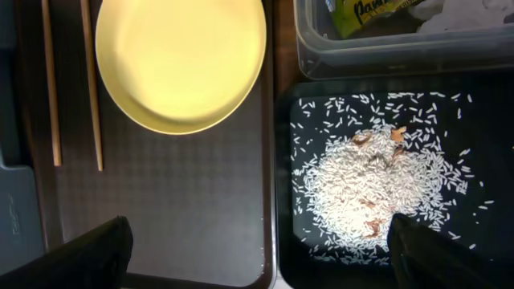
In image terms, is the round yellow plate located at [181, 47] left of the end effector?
Yes
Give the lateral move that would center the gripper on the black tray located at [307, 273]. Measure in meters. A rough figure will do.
Right 0.05 meters
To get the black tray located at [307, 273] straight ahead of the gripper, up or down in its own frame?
Down
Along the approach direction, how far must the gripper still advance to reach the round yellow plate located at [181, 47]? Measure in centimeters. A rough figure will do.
22 centimeters
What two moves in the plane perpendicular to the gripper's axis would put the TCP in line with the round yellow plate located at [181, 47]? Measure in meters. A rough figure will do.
Left 0.08 meters, then up 0.05 meters
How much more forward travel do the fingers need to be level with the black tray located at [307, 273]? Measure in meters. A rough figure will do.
0.11 meters
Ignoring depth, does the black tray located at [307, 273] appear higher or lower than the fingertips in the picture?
Lower
